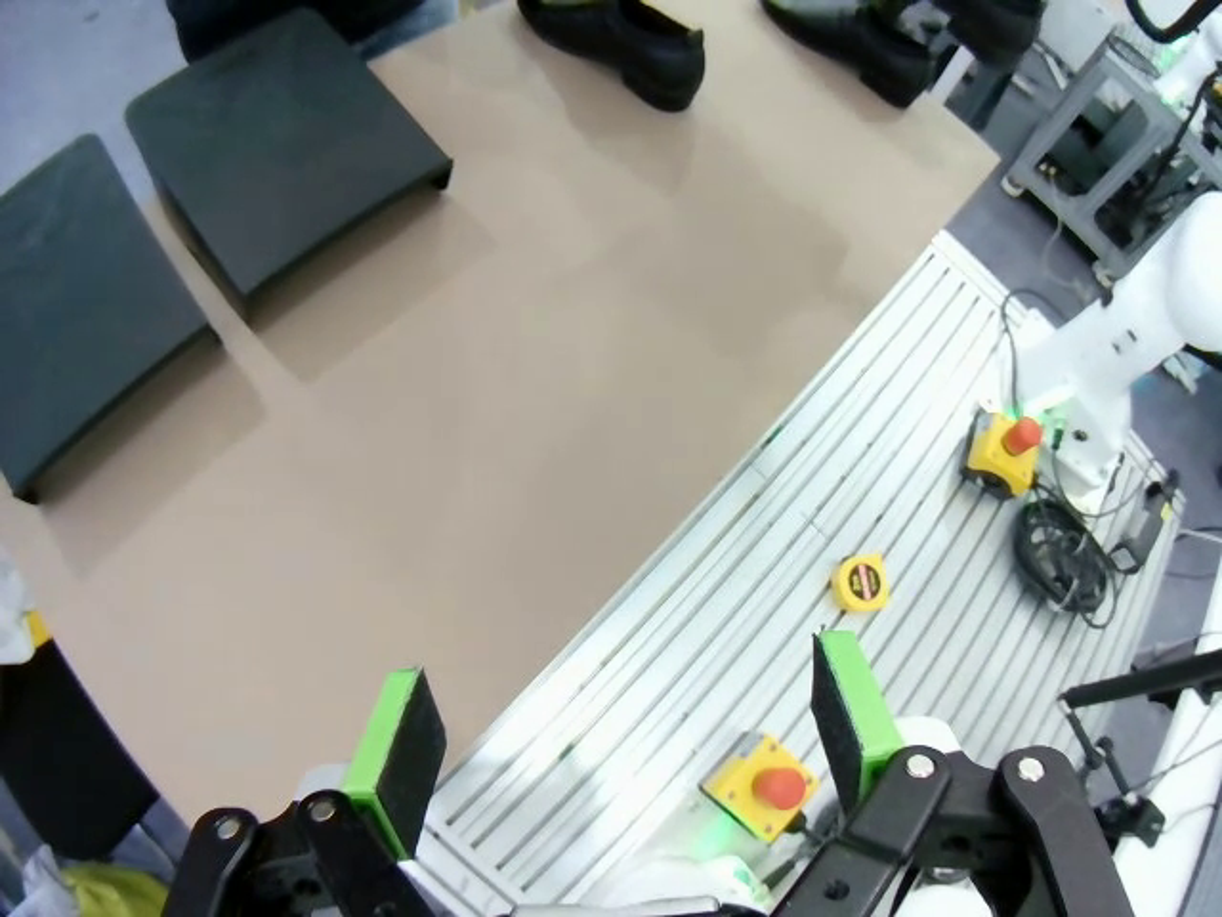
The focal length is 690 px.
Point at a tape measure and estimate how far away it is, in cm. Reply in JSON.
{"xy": [860, 583], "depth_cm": 68.9}
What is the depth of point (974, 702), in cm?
68.2
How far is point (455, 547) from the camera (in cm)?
50.4
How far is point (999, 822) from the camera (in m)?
0.093
